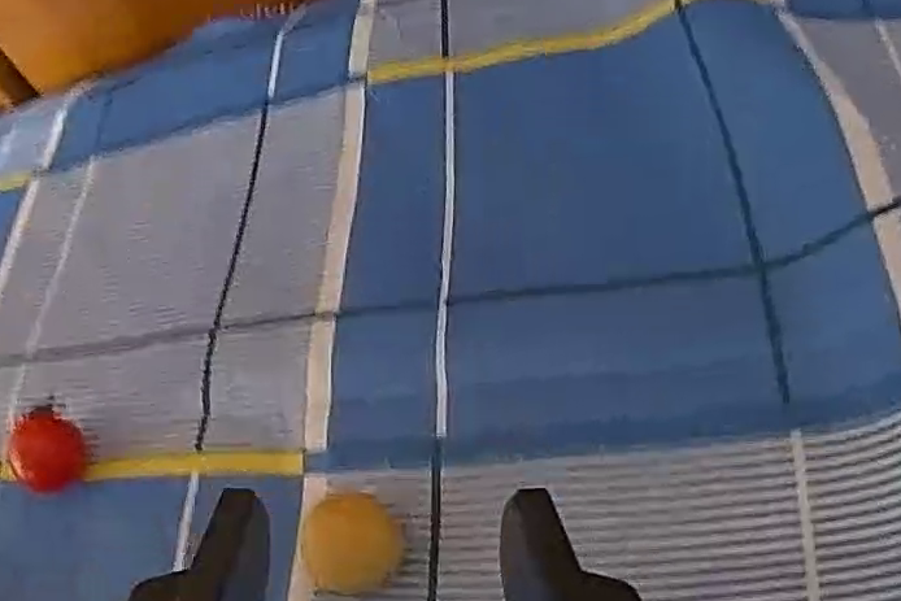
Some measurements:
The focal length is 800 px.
Q: Turn the picture a quarter turn clockwise: would the pale yellow fruit near column 352, row 541 be above or below the tomato near column 49, row 454?
A: below
Q: Which should a helper touch first if told to work through the objects from right to left in this photo, the pale yellow fruit near column 352, row 541 or the tomato near column 49, row 454?
A: the pale yellow fruit
